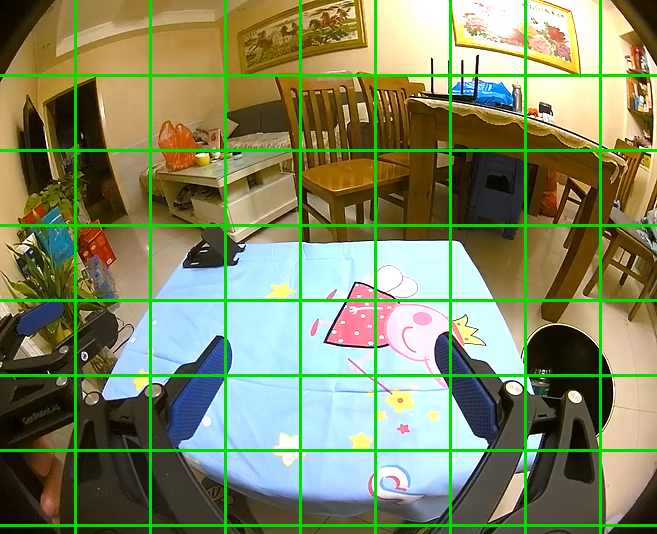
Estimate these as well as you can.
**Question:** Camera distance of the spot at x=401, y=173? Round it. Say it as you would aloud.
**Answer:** one hundred one centimetres

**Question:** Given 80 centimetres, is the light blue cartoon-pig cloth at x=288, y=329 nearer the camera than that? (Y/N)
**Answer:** Y

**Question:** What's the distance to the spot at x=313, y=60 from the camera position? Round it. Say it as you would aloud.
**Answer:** two hundred ten centimetres

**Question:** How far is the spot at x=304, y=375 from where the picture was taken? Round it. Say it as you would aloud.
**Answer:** thirty centimetres

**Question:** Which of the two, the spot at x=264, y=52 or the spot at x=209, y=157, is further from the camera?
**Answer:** the spot at x=264, y=52

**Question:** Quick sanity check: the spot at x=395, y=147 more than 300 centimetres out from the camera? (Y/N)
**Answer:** N

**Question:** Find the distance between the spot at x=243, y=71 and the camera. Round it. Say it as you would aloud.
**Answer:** two hundred fifty-six centimetres

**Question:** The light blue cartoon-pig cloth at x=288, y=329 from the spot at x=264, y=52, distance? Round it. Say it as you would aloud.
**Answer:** three hundred forty-seven centimetres

